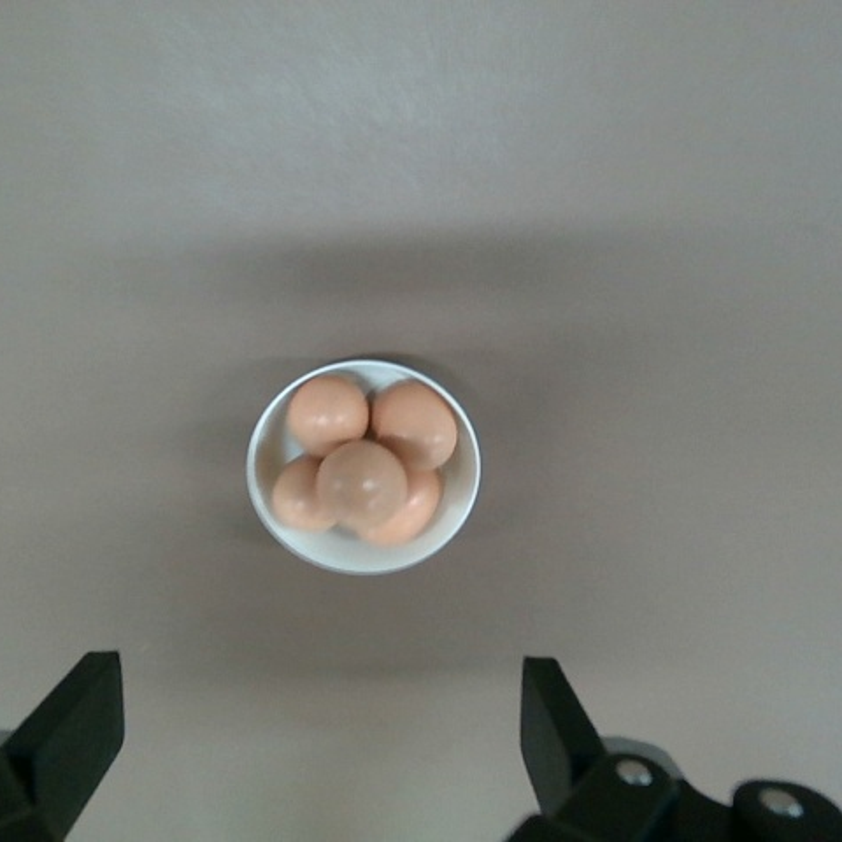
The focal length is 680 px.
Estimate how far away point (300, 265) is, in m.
0.362
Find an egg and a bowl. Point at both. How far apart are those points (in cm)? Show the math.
Egg: pixel (413, 420), depth ~ 34.1 cm
Bowl: pixel (335, 551), depth ~ 37.6 cm
Difference in the image plane ~ 8.3 cm
Depth difference = 37.6 - 34.1 = 3.5 cm
Total distance = sqrt(difference in the image plane**2 + depth difference**2) = sqrt(8.3**2 + 3.5**2) = 9.0 cm
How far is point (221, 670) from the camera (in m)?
0.455
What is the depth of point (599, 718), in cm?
47.2
